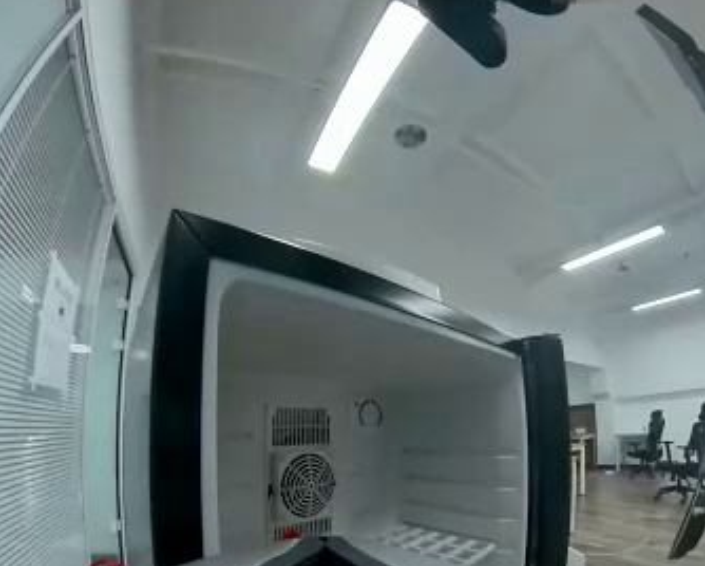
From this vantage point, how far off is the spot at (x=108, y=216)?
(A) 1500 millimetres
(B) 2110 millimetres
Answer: (A) 1500 millimetres
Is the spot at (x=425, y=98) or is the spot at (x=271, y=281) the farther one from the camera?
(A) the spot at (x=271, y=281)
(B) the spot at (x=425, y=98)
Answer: (B) the spot at (x=425, y=98)
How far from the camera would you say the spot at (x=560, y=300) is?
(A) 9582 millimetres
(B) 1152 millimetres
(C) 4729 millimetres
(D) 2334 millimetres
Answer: (C) 4729 millimetres
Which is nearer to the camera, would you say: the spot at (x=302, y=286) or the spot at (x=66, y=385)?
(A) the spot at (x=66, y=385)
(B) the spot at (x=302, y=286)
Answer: (B) the spot at (x=302, y=286)
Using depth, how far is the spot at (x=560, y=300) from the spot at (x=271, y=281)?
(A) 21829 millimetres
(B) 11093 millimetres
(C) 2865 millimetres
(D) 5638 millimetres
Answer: (D) 5638 millimetres
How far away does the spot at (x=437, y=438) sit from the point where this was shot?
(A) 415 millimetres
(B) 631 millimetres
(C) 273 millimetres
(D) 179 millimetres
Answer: (A) 415 millimetres
